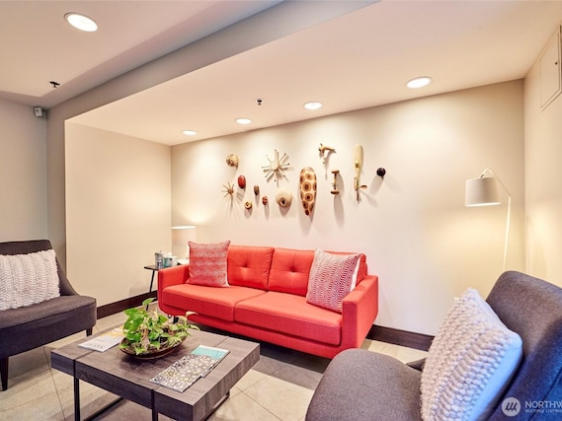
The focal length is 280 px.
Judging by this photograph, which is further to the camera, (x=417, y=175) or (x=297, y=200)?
(x=297, y=200)

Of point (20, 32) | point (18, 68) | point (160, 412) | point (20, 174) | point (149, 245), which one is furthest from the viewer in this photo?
point (149, 245)

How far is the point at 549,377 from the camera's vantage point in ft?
2.70

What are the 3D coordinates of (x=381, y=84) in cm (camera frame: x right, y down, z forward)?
(81, -102, 228)

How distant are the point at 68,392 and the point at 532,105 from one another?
151 inches

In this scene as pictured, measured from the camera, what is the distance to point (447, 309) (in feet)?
8.14

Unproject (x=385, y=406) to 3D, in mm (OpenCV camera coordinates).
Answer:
(416, 782, 1129)

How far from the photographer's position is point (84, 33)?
1.87 meters

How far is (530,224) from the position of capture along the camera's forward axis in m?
2.10

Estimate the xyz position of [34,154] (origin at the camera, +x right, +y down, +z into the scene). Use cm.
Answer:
(-281, -64, 317)

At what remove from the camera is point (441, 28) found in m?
1.58

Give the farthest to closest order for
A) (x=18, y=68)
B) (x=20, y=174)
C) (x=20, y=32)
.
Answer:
(x=20, y=174) > (x=18, y=68) > (x=20, y=32)

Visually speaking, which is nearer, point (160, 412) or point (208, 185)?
point (160, 412)

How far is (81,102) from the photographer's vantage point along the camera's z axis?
9.33 feet

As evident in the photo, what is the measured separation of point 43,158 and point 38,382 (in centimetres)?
243

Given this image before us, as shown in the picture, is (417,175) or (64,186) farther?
(64,186)

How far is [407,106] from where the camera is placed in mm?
2634

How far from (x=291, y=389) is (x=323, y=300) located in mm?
685

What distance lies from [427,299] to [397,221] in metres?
0.74

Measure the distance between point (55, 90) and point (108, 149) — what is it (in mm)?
841

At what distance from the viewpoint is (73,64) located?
2.27m

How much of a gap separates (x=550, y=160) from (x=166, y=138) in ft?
12.9

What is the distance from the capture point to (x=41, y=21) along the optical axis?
174 cm
